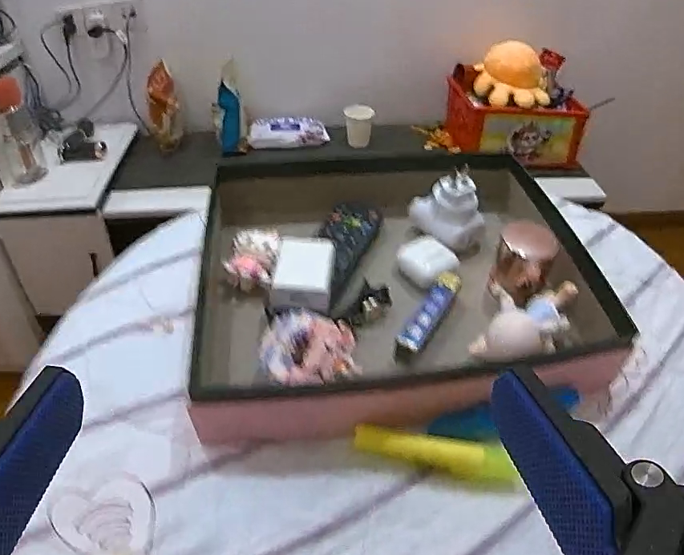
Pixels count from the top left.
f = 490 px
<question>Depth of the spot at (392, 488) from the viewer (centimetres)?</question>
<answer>Approx. 27.2 centimetres.</answer>
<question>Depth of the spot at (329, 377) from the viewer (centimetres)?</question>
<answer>Approx. 29.8 centimetres.</answer>
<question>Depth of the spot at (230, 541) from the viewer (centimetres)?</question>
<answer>Approx. 24.0 centimetres.</answer>
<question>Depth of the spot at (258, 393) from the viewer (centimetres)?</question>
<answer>Approx. 25.6 centimetres.</answer>
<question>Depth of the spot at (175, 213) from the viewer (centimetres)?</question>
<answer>Approx. 100.8 centimetres.</answer>
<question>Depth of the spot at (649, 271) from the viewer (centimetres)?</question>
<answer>Approx. 40.8 centimetres.</answer>
